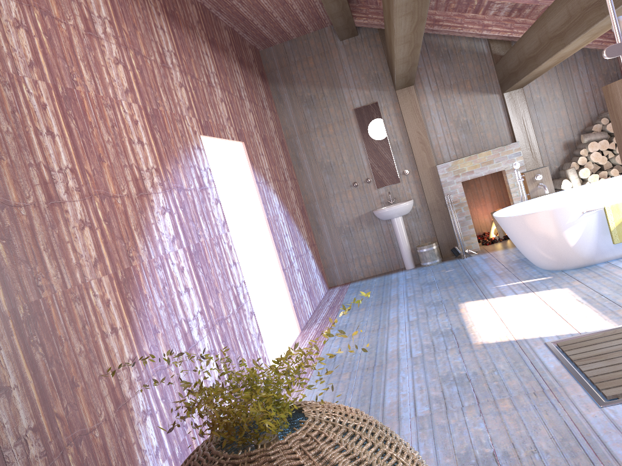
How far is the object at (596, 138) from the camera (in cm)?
692.8
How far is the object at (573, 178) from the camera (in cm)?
695.7
